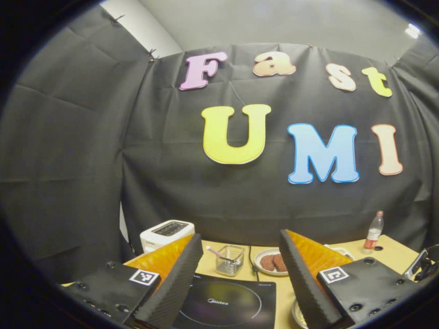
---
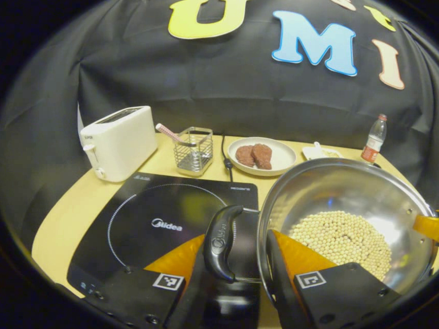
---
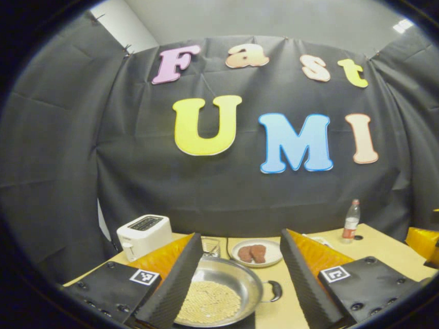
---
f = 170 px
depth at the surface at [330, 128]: 0.70 metres
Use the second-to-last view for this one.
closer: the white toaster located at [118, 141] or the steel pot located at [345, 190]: the steel pot
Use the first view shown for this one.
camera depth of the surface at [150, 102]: 0.96 metres
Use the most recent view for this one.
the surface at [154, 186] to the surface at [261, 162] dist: 0.55 metres
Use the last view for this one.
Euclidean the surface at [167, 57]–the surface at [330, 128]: 1.14 metres
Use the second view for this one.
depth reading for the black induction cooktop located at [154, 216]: 0.25 metres
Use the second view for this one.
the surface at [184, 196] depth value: 0.30 metres
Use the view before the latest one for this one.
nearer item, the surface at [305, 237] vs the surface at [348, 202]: the surface at [305, 237]
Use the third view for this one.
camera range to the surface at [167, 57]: 0.86 metres
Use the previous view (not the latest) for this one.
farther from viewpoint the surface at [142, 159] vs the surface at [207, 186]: the surface at [142, 159]
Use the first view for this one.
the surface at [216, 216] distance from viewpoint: 0.77 metres
